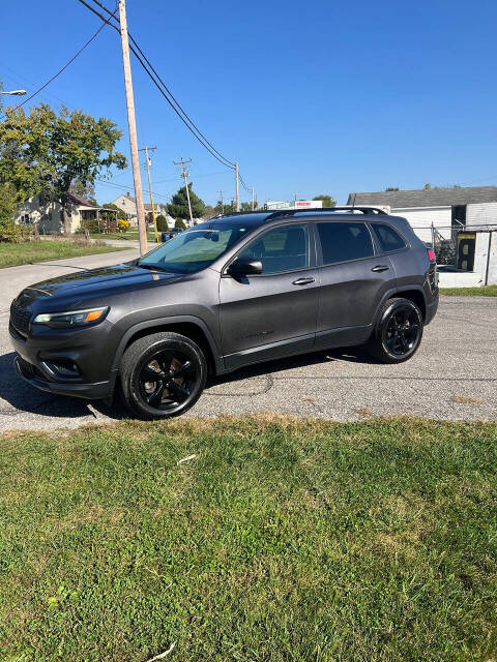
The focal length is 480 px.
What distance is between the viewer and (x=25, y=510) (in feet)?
9.07

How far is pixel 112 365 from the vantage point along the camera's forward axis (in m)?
3.88

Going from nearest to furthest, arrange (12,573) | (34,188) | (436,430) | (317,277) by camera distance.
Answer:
1. (12,573)
2. (436,430)
3. (317,277)
4. (34,188)

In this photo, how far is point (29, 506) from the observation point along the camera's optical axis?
111 inches

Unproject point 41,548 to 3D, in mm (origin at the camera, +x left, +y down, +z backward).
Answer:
(1061, 1119, -2469)

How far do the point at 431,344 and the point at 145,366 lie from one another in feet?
13.8

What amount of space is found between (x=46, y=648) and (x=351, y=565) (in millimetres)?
1381

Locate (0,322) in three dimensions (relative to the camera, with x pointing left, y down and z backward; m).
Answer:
(4.25, -0.15, -8.25)

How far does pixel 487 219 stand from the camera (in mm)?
40844

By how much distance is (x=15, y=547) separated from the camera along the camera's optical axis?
8.12 feet

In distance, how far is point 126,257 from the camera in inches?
1064

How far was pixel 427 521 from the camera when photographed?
2656 mm

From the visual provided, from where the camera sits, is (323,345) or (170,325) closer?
(170,325)

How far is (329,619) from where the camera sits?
2.04 meters

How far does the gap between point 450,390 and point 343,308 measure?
1.34 metres

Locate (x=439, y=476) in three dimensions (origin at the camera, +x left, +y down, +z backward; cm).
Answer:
(-124, 94, -311)

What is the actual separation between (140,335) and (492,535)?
114 inches

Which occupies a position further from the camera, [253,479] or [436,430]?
[436,430]

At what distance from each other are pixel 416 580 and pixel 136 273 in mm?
3414

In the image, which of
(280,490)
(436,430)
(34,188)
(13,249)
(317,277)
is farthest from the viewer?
(34,188)

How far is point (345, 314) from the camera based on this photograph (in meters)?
5.09

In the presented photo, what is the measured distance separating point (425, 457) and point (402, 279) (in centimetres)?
266
